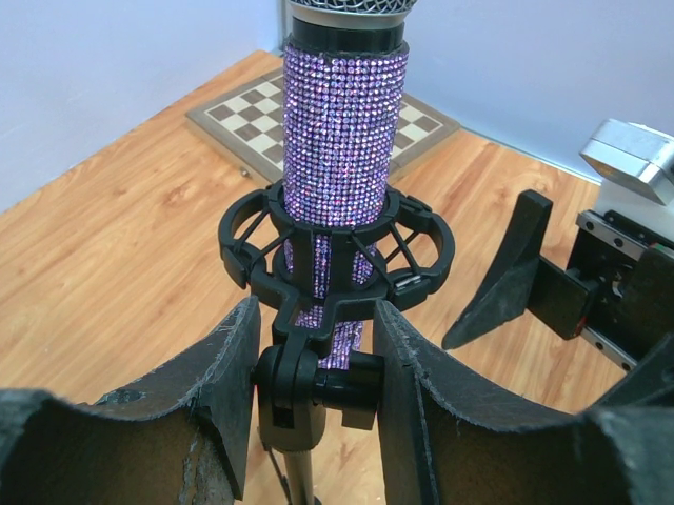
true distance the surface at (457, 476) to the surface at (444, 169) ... 61.7 cm
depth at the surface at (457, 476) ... 6.1 cm
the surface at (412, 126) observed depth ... 66.3 cm
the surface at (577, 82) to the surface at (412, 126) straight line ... 23.9 cm
